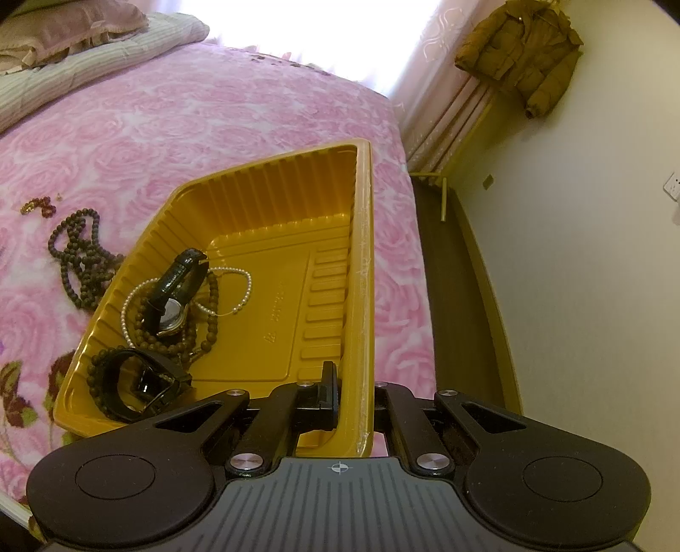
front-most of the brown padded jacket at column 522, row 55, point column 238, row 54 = point column 238, row 54
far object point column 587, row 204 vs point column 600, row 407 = point column 587, row 204
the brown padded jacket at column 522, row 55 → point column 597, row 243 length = 106.8 cm
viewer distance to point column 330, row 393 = 9.9 cm
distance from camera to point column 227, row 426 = 6.8 cm
